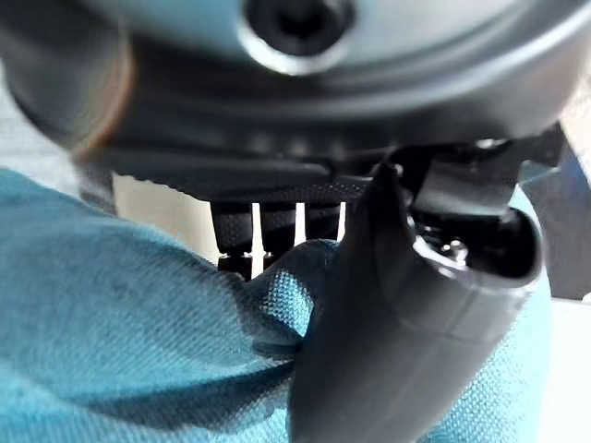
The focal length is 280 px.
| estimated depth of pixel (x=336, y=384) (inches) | 2.8 |
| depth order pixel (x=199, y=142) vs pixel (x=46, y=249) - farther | pixel (x=46, y=249) |
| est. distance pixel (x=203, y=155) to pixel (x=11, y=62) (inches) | 1.4 |
